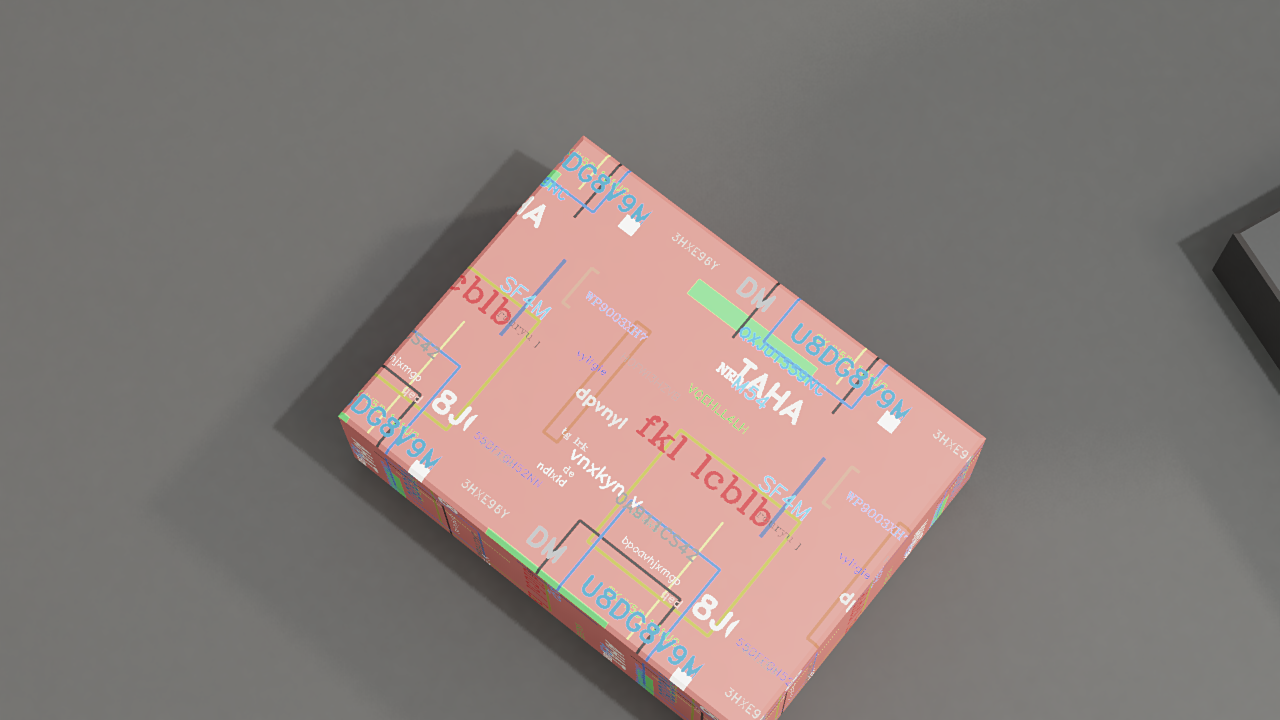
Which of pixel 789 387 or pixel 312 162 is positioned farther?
pixel 312 162

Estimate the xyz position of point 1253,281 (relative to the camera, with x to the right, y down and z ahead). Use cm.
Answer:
(10.8, -1.4, 48.4)

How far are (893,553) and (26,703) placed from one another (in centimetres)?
15.3

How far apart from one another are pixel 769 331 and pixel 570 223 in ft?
0.129

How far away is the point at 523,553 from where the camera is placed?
1.500ft

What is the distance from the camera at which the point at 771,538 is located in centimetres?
45.8

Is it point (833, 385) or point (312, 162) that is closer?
point (833, 385)

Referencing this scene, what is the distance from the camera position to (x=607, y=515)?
0.459 m

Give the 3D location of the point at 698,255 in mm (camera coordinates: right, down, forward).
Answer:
(10, -18, 473)

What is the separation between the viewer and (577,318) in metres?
0.469

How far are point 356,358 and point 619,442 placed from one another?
0.198ft

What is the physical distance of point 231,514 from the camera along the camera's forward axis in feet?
1.602

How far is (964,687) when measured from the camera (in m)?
0.478

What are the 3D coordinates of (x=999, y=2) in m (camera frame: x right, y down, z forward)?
(0.068, -0.067, 0.517)

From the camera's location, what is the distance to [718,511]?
459 mm

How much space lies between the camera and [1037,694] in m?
0.478

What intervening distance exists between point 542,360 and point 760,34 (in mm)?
87

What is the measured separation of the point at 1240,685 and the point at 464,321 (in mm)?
149

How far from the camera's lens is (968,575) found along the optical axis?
0.484 meters

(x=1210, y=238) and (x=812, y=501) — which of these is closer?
(x=812, y=501)
